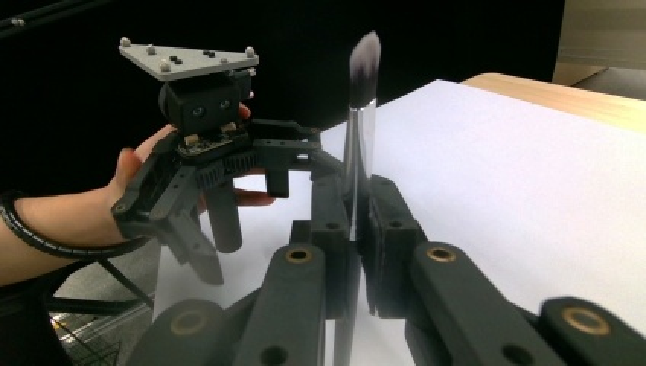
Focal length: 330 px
which is nearer, the point at (x=630, y=293) or the dark bristle tuft at (x=364, y=64)
(A) the dark bristle tuft at (x=364, y=64)
(B) the point at (x=630, y=293)
(A) the dark bristle tuft at (x=364, y=64)
what is distance of the point at (x=378, y=235) to the camera
(A) 287 millimeters
(B) 148 millimeters
(C) 76 millimeters
(D) 557 millimeters
(C) 76 millimeters
Compute the depth of the point at (x=303, y=96) in camera coordinates.
(A) 1682 millimeters
(B) 1006 millimeters
(C) 602 millimeters
(D) 2812 millimeters
(B) 1006 millimeters
